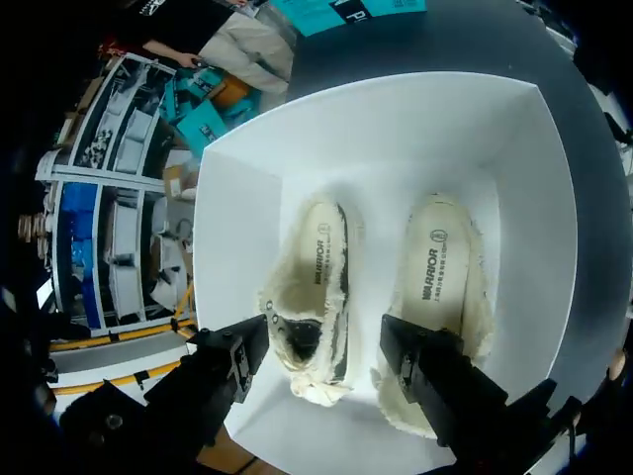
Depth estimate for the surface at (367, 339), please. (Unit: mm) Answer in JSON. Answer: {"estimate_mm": 228}
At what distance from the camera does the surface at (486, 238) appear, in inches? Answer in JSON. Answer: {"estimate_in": 6.9}
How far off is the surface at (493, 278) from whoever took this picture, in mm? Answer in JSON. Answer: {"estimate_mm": 166}
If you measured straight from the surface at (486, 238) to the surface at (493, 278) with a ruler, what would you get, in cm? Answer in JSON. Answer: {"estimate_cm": 4.5}
